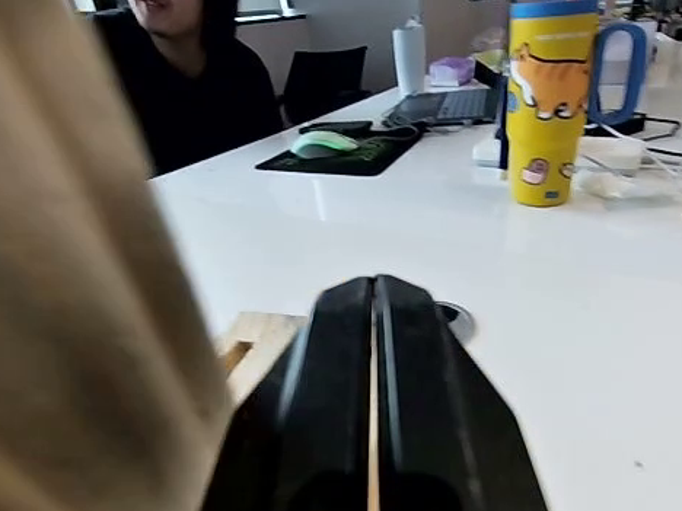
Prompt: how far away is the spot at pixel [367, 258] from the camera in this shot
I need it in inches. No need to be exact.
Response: 17in.

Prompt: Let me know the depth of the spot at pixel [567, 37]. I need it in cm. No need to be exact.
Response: 42cm.

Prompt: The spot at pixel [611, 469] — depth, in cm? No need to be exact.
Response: 21cm.

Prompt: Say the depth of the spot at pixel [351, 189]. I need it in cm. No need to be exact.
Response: 64cm.

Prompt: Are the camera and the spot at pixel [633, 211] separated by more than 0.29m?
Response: Yes.

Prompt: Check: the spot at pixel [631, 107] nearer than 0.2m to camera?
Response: No.

